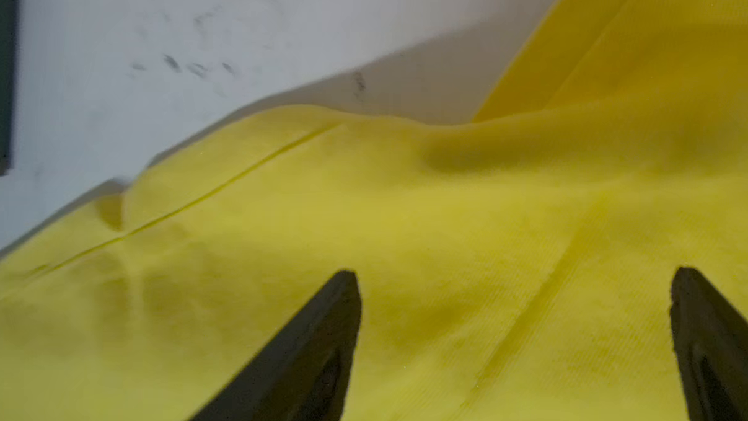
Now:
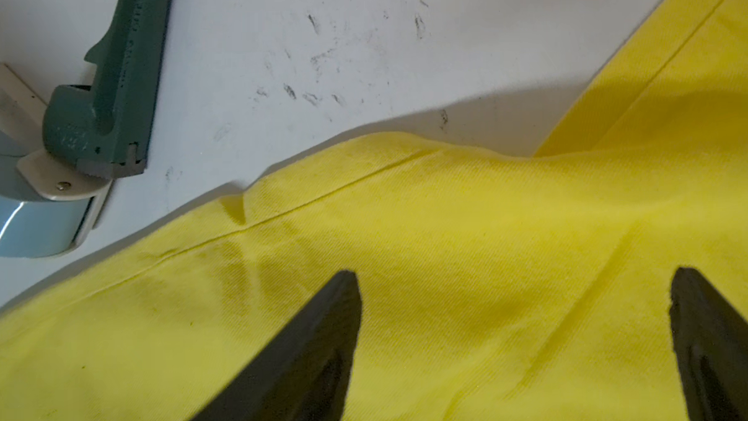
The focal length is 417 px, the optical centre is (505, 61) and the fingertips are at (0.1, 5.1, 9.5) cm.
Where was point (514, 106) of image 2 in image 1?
[444, 62]
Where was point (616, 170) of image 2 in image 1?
[572, 133]
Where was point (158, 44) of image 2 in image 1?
[6, 14]
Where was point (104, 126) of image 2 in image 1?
out of view
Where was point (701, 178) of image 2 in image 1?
[680, 137]
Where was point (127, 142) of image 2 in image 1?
out of view
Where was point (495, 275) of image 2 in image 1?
[430, 273]
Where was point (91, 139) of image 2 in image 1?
out of view
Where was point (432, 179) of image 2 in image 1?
[334, 161]
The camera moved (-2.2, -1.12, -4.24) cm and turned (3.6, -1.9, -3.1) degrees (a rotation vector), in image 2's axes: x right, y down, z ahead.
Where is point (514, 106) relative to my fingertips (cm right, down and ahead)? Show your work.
In image 1: (444, 62)
Lens distortion: small
With the camera's turn undone = (444, 62) rotated by (-3.6, 1.9, 3.1) degrees = (457, 85)
Shift in x = 457 - 514 = -57 px
Pixels from centre = 457 - 505 = -48 px
Depth = (focal length * move right - pixels from centre * move ahead) / shift = (417 * (-2.2) - (-48) * (-4.24)) / (-57) = (-917.4 - 203.52) / (-57) = -1120.92 / (-57) = 19.7 cm
Right of the camera = (x - centre x) * depth / focal length = (514 - 505) * 19.7 / 417 = 0.4 cm
Down from the camera = (y - centre y) * depth / focal length = (106 - 61) * 19.7 / 417 = 2.1 cm
From the fingertips = (right, down, depth) - fingertips = (0.4, 2.1, 19.7) - (0.1, 5.1, 9.5) = (0.3, -3.0, 10.2) cm
Is that point where the fingertips would close? no
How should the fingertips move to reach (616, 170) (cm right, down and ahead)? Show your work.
In image 1: (572, 133)
Lens distortion: small
With the camera's turn undone = (572, 133) rotated by (-3.6, 1.9, 3.1) degrees = (582, 165)
Shift in x = 582 - 616 = -34 px
Pixels from centre = 582 - 505 = 77 px
Depth = (focal length * move right - pixels from centre * move ahead) / shift = (417 * (-2.2) - 77 * (-4.24)) / (-34) = (-917.4 - (-326.48)) / (-34) = -590.92 / (-34) = 17.4 cm
Right of the camera ~ 4.6 cm
Down from the camera ~ 4.2 cm
From the fingertips = (right, down, depth) - fingertips = (4.6, 4.2, 17.4) - (0.1, 5.1, 9.5) = (4.5, -0.9, 7.9) cm
Is that point where the fingertips would close? no
